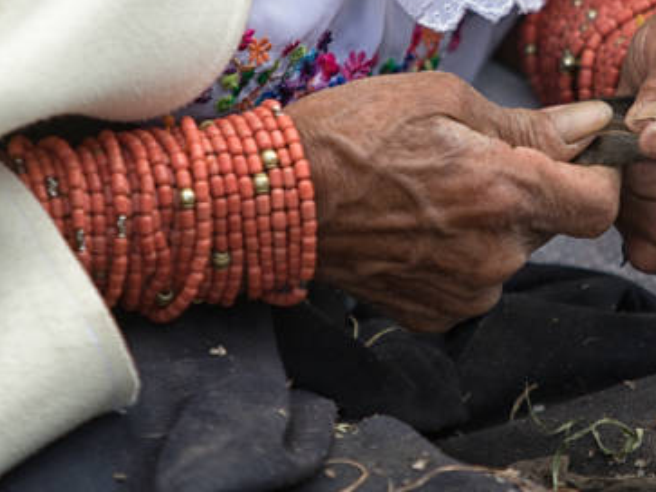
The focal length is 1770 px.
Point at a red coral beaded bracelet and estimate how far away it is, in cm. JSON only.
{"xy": [181, 210], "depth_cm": 63.2}
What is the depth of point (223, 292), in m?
0.658
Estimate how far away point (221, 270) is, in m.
0.649
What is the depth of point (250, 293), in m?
0.663
